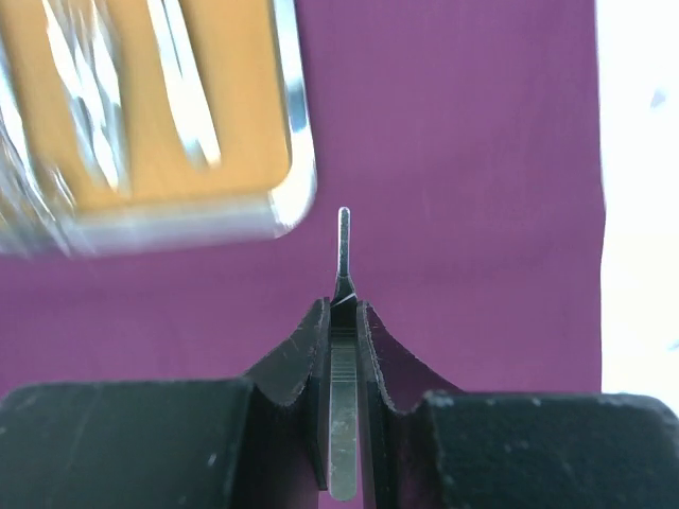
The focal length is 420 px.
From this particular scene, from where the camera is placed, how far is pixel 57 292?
0.293m

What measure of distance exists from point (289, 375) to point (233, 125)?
0.731 ft

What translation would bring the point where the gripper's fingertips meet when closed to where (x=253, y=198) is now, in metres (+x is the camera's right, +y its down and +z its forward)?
(-0.060, -0.058, 0.122)

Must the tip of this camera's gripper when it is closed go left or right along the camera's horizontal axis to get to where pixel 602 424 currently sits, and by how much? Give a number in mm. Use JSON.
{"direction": "right", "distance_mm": 21}

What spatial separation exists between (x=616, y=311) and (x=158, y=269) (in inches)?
12.36

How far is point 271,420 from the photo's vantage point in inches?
1.63

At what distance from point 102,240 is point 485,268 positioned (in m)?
0.261

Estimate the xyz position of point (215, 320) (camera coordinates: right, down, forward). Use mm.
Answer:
(-93, 42, 295)

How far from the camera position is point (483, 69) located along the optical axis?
25.3 centimetres

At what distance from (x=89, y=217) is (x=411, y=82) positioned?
22.9 cm

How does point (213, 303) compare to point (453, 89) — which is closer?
point (453, 89)

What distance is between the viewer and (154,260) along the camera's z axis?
11.21 inches

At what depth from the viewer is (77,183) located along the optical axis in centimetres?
27.4

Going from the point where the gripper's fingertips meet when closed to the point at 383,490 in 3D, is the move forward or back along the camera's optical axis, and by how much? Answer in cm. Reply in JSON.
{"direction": "back", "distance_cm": 9.0}

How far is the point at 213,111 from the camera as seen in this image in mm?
265

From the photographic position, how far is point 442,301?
0.934 ft

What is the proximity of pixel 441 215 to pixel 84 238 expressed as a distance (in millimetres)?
242

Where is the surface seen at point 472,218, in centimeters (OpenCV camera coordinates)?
(8.1, -2.8, 27.2)

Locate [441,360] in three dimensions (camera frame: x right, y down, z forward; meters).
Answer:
(0.066, 0.070, 0.294)

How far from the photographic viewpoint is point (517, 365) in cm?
29.2

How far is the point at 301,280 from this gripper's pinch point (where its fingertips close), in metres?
0.139

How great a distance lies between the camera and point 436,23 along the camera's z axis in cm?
24.9

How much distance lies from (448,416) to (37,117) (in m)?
0.329

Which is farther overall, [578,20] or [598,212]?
[598,212]

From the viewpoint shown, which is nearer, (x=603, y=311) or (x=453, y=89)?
(x=453, y=89)
